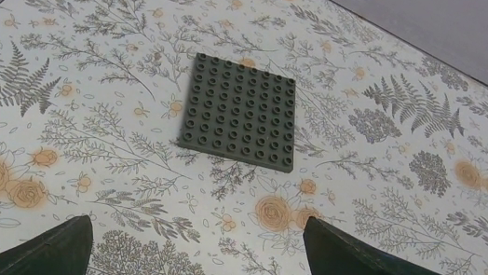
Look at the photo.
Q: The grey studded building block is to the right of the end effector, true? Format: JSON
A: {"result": true}
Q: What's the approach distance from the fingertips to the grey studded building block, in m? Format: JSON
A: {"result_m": 0.239}
